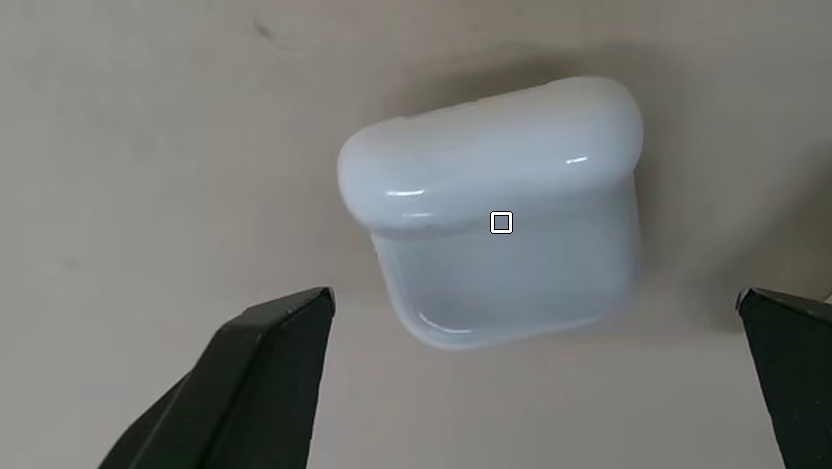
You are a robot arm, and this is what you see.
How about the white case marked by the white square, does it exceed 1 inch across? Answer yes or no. yes
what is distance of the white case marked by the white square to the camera 3.8 inches
